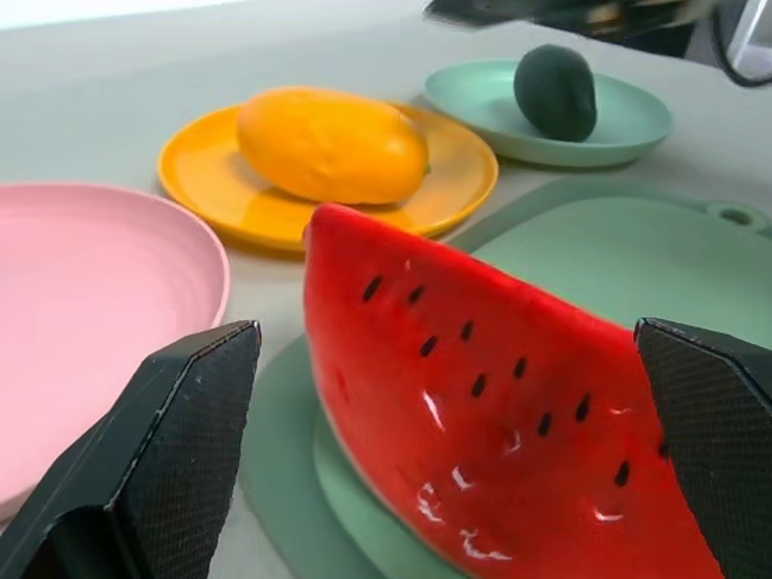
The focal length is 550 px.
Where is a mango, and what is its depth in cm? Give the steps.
Position in the image: (329, 146)
Endpoints: (236, 137), (428, 155)
Size in the image = √((428 − 236)² + (155 − 137)²) = 193 px
True size ≈ 10.4 cm
Distance from the camera = focal length × true size / size in the image = 550 × 10.4 / 193 = 29.6 cm
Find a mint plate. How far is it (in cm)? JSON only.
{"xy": [625, 129], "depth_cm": 42.0}
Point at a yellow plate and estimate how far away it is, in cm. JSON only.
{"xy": [203, 183], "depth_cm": 31.0}
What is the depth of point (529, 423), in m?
0.127
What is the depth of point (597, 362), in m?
0.113
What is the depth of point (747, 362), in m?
0.073
